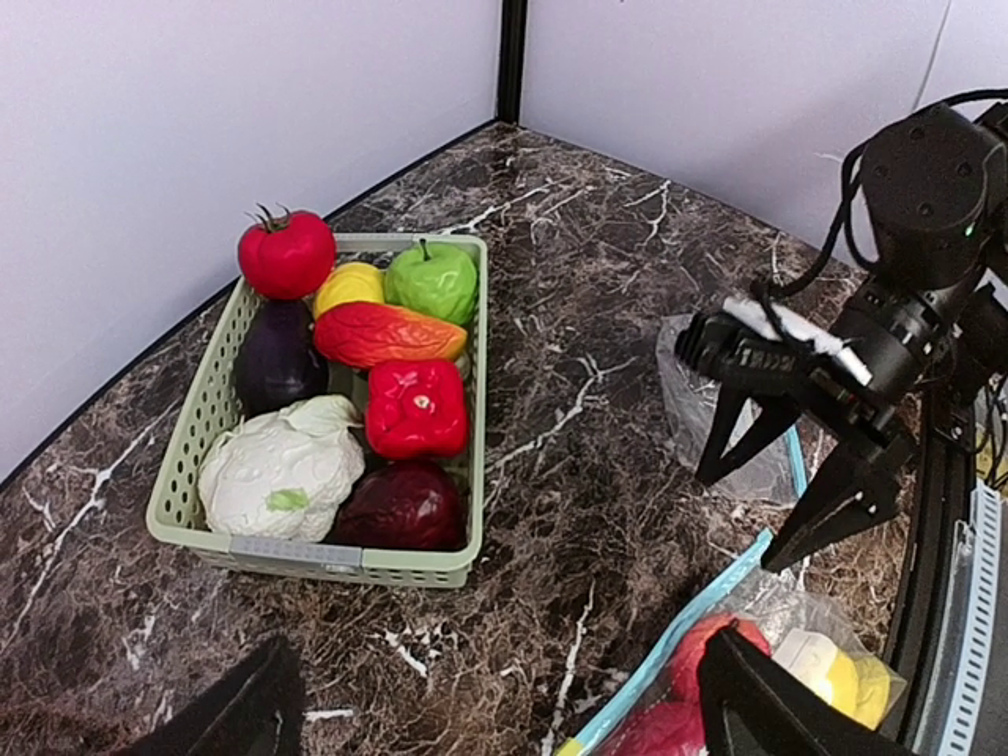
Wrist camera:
how wide would u say the red pepper at <415, 416> is
Measure in cm. Write numbers in words.
=> Six centimetres.
Who's closer to the camera, the pale green slatted basket or the red pepper at <415, 416>?
=> The pale green slatted basket.
